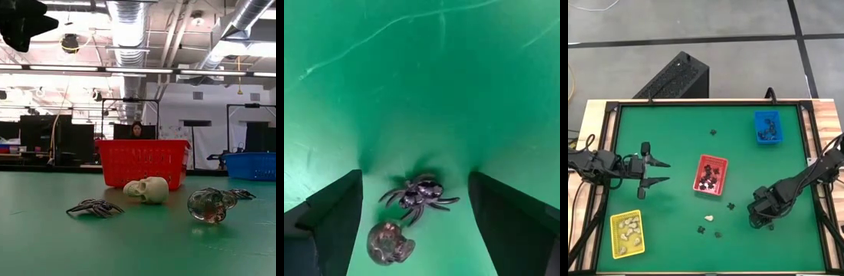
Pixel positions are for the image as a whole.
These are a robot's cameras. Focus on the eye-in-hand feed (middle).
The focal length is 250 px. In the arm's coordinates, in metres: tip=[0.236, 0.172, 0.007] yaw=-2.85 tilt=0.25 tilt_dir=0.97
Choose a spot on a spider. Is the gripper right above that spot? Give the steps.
Spider: at (417, 195)
Going straight down, the gripper lands at: (419, 180)
Gap right in the image ≈ 0.000 m
Gap up in the image ≈ -0.003 m
Image right, in the arm's axes = (cos(yaw), sin(yaw)) = (cos(-2.85), sin(-2.85)) = (-0.958, -0.287)
Image up, in the arm's axes = (-sin(yaw), cos(yaw)) = (0.287, -0.958)
Move = gap right × image right + gap up × image up = 0.000 × (-0.958, -0.287) + (-0.003) × (0.287, -0.958) = (-0.001, 0.003) m
Target = tip + move = (0.236, 0.172) + (-0.001, 0.003) = (0.235, 0.175) m
Distance to move = √((-0.001)² + 0.003²) = 0.003 m
Lined up (within 0.02 m)? 0.003 < 0.02, so yes
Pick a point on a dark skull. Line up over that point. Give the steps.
Dark skull: at (390, 241)
Going straight down, the gripper lands at: (419, 180)
Gap right in the image ≈ -0.010 m
Gap up in the image ≈ -0.023 m
Image right, in the arm's axes = (cos(yaw), sin(yaw)) = (cos(-2.85), sin(-2.85)) = (-0.958, -0.287)
Image up, in the arm's axes = (-sin(yaw), cos(yaw)) = (0.287, -0.958)
Move = gap right × image right + gap up × image up = -0.010 × (-0.958, -0.287) + (-0.023) × (0.287, -0.958) = (0.003, 0.025) m
Target = tip + move = (0.236, 0.172) + (0.003, 0.025) = (0.239, 0.197) m
Distance to move = √(0.003² + 0.025²) = 0.025 m
Lined up to begin with (within 0.02 m)? 0.025 ≥ 0.02, so no
